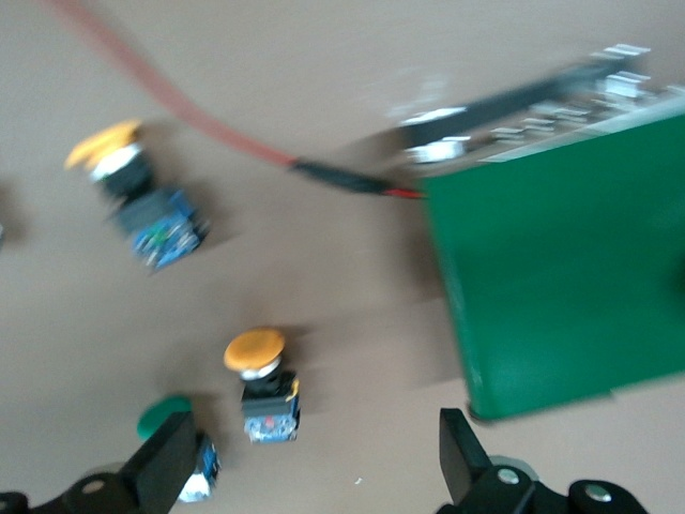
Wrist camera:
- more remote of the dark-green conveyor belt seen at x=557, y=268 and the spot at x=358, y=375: the spot at x=358, y=375
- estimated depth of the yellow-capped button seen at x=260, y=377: 27.6 cm
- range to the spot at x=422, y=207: 26.4 cm
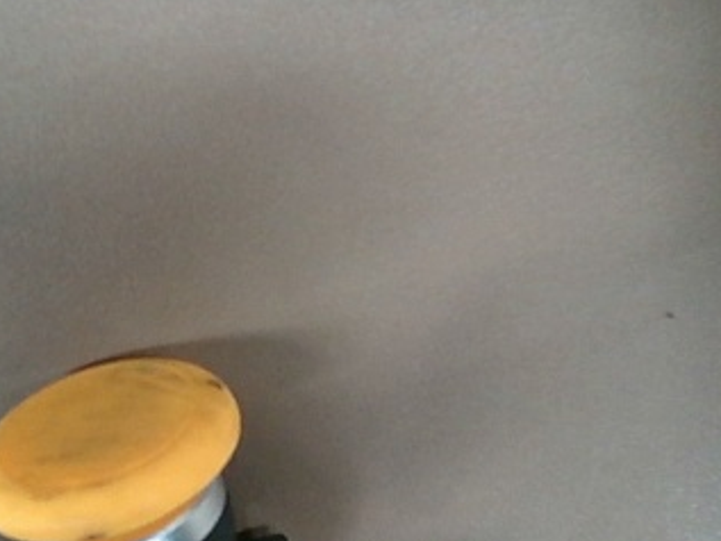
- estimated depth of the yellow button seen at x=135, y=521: 11.4 cm
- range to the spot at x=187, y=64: 12.4 cm
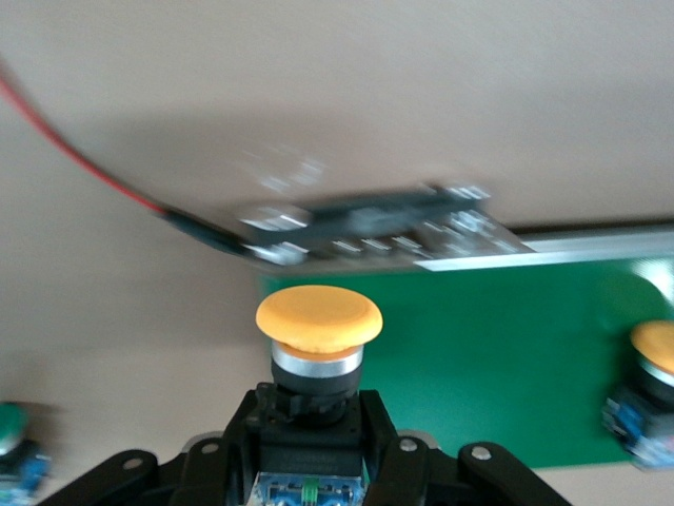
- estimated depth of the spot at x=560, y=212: 26.3 cm
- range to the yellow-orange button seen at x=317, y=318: 12.7 cm
